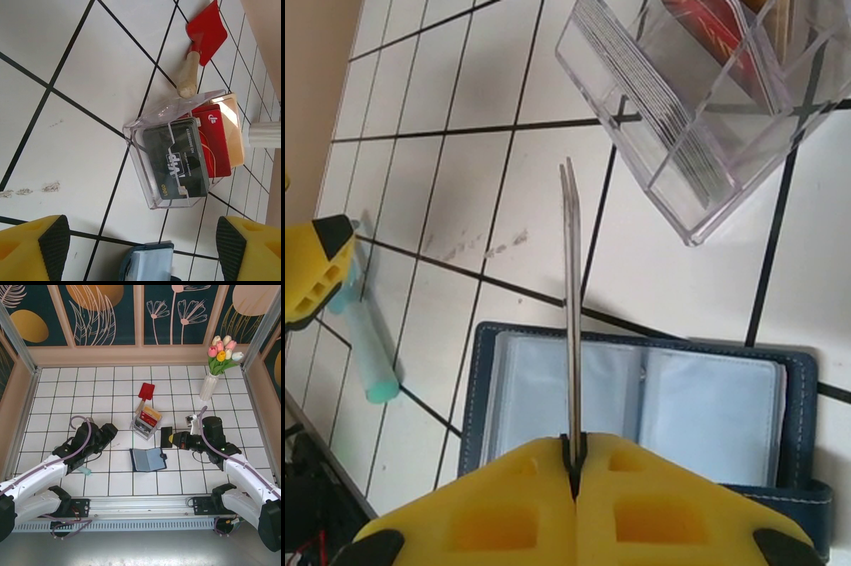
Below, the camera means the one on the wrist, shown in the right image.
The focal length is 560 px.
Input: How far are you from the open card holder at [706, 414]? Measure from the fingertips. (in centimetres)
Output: 13.6
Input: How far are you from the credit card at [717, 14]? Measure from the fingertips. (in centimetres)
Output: 14.9
